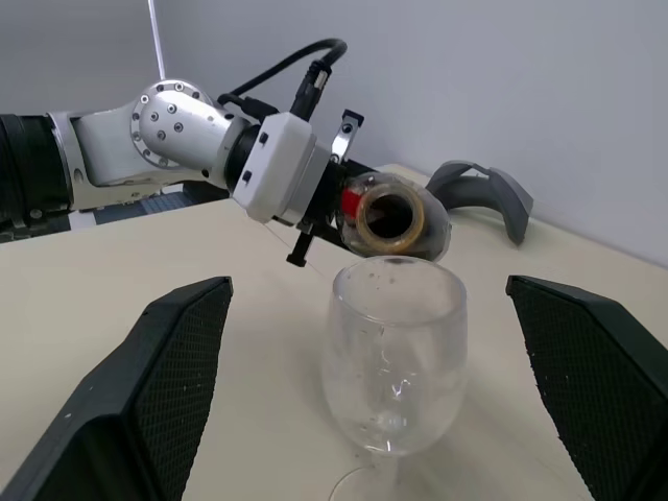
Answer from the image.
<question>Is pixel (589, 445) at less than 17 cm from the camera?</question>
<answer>Yes.</answer>
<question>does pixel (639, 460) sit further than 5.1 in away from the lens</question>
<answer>No.</answer>
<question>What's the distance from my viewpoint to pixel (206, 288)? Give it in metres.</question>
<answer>Looks like 0.087 m.</answer>
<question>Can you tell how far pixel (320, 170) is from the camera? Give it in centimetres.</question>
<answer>The camera is 23.6 cm from pixel (320, 170).</answer>
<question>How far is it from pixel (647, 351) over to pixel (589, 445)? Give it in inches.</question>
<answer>0.8 in or so.</answer>
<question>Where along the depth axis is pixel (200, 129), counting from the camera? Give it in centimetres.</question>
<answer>Depth: 25.3 cm.</answer>
